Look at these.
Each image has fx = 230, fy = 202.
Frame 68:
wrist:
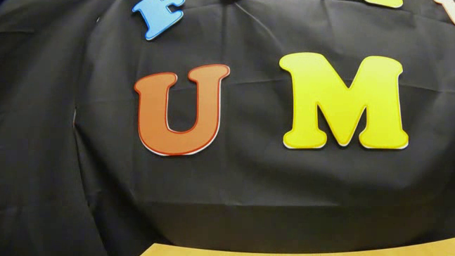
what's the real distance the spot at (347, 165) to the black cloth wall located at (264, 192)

roughly 22.9 cm

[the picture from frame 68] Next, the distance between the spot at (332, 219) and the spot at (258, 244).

roughly 23.2 cm

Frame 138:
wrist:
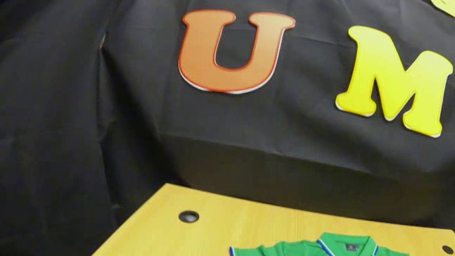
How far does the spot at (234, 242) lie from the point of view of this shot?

roughly 42.4 cm

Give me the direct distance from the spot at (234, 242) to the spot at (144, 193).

roughly 39.1 cm

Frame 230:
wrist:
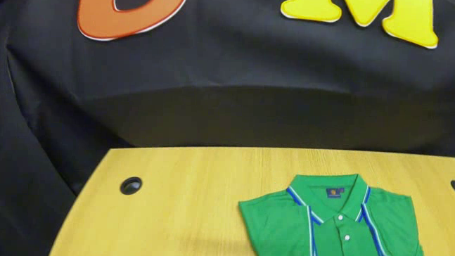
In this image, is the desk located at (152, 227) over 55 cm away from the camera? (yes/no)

no

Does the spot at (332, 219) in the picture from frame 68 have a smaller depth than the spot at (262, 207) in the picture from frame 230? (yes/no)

no

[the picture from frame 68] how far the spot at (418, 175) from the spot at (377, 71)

roughly 34.2 cm

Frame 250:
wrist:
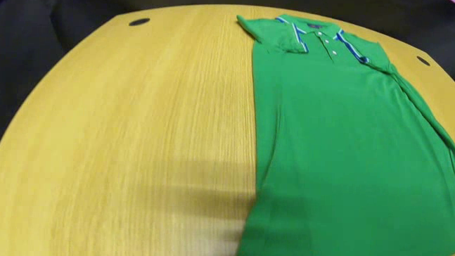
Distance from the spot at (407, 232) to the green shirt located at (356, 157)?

roughly 10.7 cm

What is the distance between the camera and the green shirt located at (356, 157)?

roughly 20.4 cm

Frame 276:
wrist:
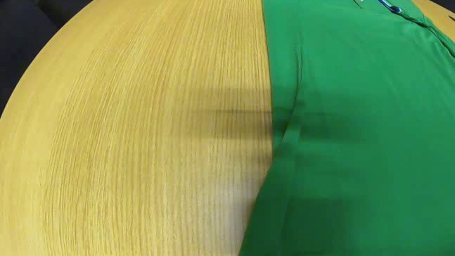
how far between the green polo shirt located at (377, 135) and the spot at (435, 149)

roughly 6.1 cm

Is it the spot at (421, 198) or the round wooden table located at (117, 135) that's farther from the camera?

the round wooden table located at (117, 135)

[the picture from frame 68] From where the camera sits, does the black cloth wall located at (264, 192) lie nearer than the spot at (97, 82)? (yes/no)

yes

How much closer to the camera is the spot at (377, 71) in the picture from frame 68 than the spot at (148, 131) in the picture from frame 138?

13.1 cm

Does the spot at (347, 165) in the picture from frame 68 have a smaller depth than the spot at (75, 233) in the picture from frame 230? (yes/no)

no

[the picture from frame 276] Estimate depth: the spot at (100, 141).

roughly 16.2 cm

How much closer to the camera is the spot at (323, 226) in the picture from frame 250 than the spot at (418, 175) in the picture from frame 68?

26.7 cm

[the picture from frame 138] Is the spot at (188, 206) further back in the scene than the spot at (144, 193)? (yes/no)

no

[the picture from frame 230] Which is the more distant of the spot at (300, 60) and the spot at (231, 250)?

the spot at (300, 60)

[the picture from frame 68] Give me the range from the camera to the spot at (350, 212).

roughly 48.6 cm

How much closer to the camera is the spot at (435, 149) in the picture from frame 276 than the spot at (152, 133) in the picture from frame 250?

9.6 cm

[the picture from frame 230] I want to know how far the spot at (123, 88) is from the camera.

roughly 44.5 cm

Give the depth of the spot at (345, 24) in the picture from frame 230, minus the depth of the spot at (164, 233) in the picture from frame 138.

-9.7 cm

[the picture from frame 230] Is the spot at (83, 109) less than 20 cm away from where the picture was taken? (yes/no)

no

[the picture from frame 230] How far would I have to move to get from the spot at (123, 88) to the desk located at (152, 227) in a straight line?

roughly 32.2 cm

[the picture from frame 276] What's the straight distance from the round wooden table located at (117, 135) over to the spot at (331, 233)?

roughly 17.1 cm

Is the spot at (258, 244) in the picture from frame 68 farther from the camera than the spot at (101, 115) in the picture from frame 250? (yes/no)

yes

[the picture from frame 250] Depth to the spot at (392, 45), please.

roughly 51.2 cm

